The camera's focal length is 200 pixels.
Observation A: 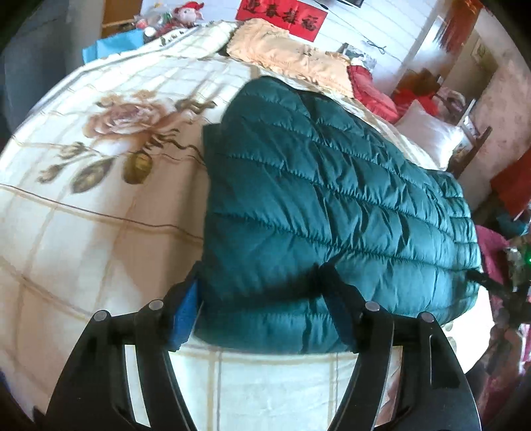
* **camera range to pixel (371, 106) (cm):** 82.8
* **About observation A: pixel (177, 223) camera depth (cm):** 18.4
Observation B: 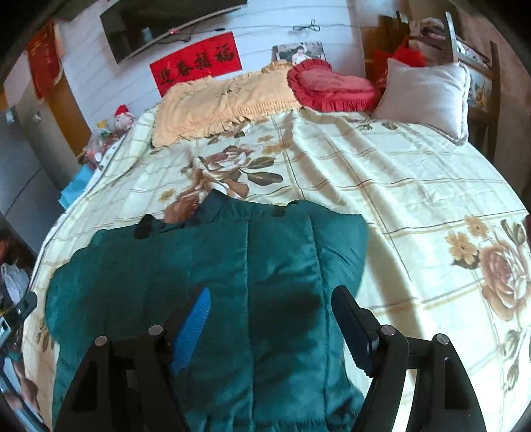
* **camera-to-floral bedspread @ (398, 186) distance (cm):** 26.5
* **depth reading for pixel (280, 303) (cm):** 13.8
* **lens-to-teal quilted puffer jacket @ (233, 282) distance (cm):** 15.3
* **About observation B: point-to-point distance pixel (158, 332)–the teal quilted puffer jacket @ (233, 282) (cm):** 8.6
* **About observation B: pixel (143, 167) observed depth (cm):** 56.0
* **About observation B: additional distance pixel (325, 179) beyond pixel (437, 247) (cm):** 10.2
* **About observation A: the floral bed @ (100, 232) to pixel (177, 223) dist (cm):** 8.4
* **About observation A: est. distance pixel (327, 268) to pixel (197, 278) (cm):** 7.1
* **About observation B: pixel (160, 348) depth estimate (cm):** 6.4
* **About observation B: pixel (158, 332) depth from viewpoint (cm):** 6.9
